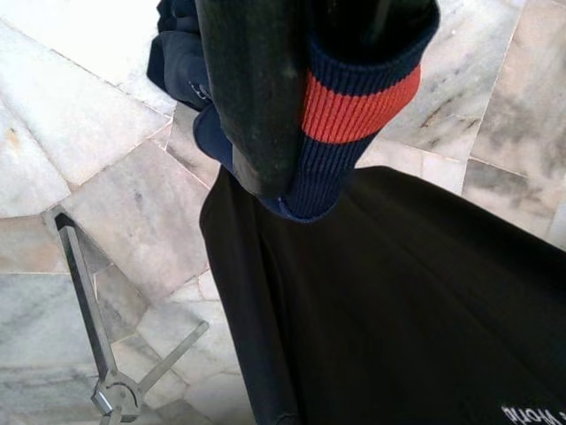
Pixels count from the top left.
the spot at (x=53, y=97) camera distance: 628 mm
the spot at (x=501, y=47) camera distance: 740 mm
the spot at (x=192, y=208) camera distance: 776 mm
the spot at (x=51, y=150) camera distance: 668 mm
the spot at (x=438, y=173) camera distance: 859 mm
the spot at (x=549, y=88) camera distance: 814 mm
